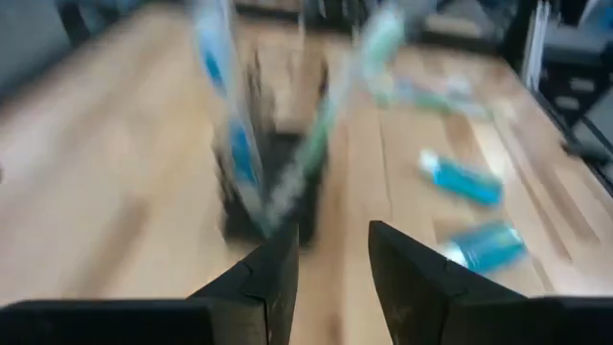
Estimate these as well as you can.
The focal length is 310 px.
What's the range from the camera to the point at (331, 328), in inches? 9.0 in
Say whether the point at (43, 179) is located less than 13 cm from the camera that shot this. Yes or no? No
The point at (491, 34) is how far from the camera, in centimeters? 64.6 cm
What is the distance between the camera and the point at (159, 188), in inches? 11.9 in
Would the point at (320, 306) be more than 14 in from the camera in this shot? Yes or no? No
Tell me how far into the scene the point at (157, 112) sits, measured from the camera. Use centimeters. 38.1 cm
